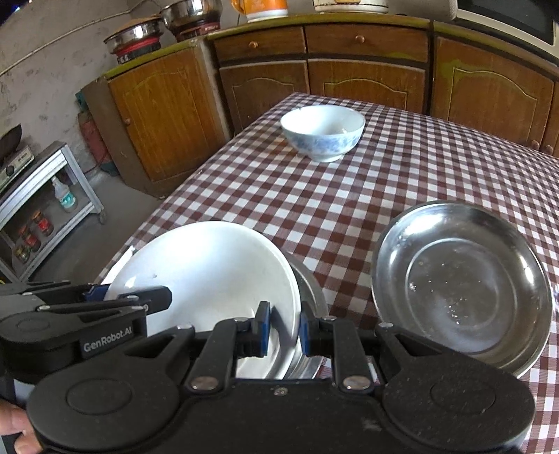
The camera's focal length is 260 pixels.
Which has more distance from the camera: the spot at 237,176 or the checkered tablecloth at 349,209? spot at 237,176
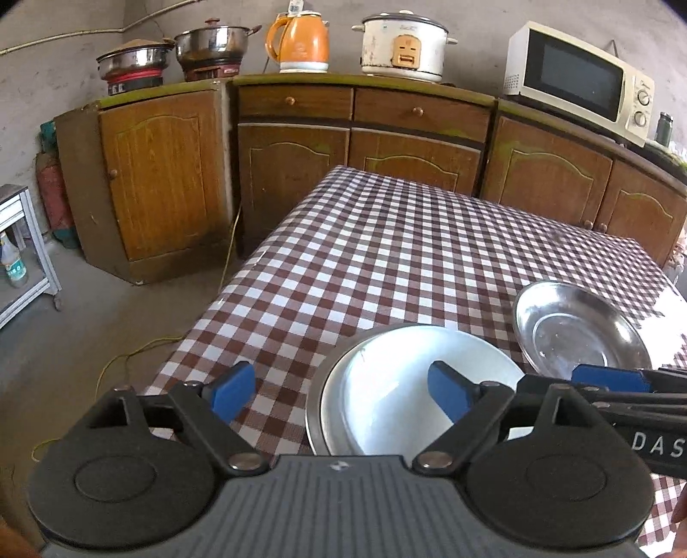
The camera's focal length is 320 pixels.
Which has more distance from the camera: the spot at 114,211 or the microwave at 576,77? spot at 114,211
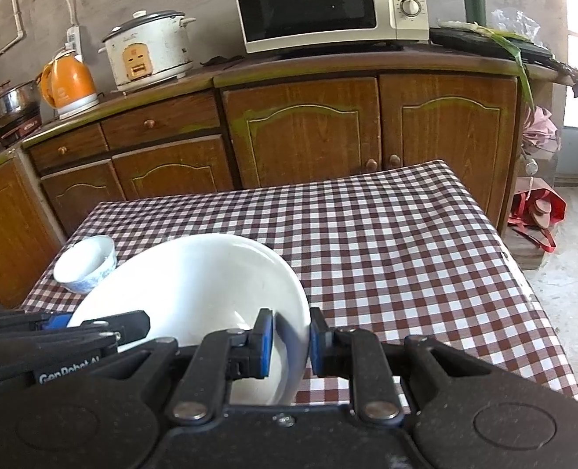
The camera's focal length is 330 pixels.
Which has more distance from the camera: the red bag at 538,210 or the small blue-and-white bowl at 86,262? red bag
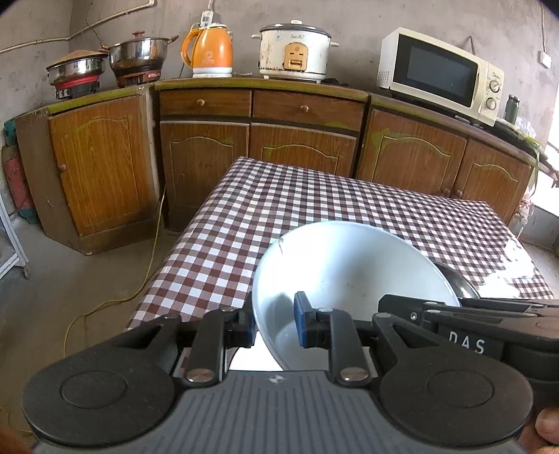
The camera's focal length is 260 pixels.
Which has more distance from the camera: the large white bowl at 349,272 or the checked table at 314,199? checked table
